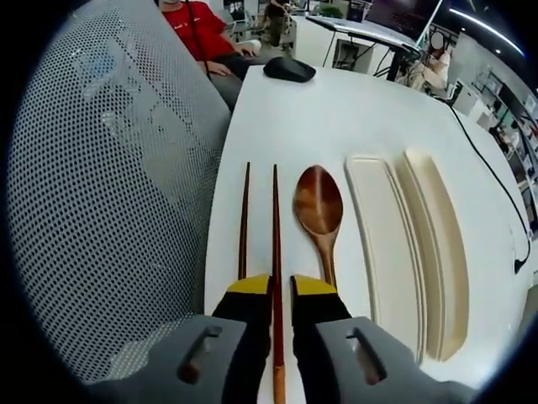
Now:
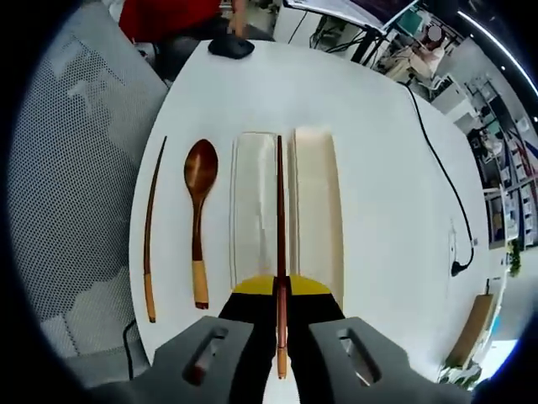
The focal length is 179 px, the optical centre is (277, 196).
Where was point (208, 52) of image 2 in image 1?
[265, 76]
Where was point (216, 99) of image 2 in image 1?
[303, 122]
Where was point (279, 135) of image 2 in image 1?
[384, 161]
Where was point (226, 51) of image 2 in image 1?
[287, 74]
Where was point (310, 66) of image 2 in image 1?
[372, 91]
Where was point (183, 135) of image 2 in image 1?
[276, 161]
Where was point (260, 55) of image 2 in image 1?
[323, 80]
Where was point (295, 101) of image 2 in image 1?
[380, 125]
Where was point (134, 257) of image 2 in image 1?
hidden
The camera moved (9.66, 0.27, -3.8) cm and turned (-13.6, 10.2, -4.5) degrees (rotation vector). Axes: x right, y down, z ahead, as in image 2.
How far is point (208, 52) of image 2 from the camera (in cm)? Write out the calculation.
In image 1: (265, 76)
Lens distortion: too large to triangulate
Depth ≈ 25.8 cm
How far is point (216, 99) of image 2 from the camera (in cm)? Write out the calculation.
In image 1: (303, 122)
Lens distortion: too large to triangulate
Depth ≈ 22.5 cm
